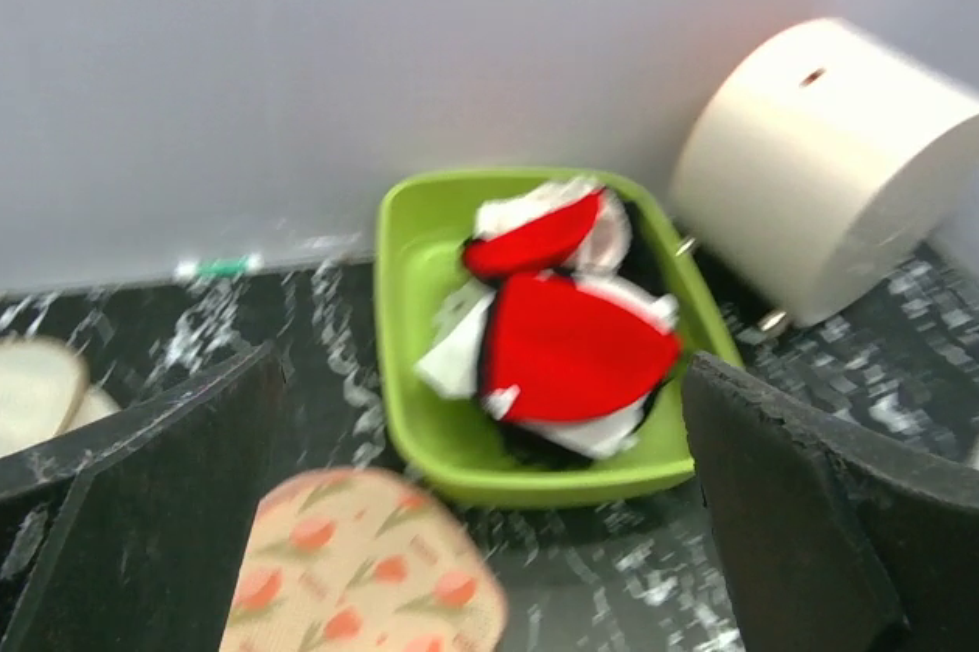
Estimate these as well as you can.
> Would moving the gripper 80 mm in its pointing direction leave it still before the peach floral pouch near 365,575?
No.
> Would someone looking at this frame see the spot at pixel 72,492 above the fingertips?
No.
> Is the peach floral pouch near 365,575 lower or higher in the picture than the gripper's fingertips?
Lower.
